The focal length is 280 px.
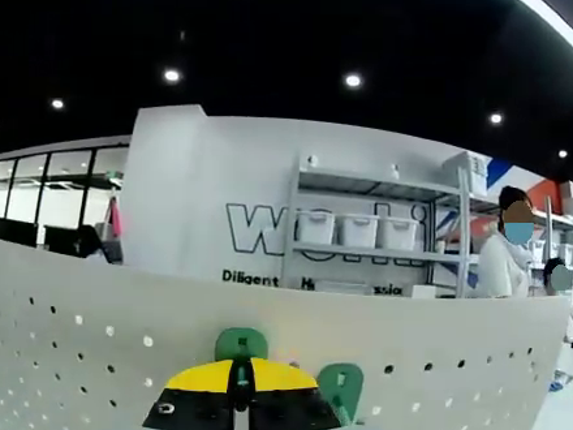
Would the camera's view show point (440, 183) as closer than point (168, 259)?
No

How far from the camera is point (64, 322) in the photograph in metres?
0.12

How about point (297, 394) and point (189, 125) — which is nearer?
point (297, 394)

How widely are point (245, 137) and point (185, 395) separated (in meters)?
2.79

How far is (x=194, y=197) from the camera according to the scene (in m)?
2.55

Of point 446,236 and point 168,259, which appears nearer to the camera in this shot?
point 168,259

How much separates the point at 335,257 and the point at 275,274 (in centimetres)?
58.6

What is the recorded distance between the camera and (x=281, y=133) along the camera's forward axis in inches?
107.40

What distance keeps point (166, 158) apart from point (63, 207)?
7.082 feet

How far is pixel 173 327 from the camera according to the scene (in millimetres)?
123

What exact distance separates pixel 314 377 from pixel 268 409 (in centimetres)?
6.3

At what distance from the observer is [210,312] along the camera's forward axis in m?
0.12

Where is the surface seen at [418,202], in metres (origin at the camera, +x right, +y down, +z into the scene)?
(1.406, -0.146, 2.680)

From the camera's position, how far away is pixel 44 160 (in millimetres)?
3139

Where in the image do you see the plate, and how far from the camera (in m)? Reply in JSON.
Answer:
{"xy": [56, 340], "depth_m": 0.119}

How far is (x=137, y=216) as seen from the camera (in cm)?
234.1

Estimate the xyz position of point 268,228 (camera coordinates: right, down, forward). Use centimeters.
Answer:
(-16.4, 12.9, 258.6)

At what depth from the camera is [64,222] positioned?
9.804 feet

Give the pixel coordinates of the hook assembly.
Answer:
(238, 372)
